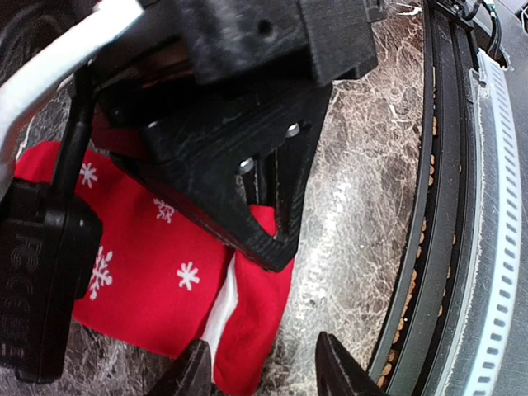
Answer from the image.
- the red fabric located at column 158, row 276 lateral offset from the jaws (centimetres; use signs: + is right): -4.5
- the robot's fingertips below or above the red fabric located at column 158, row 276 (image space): below
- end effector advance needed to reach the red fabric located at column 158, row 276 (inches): 1.2
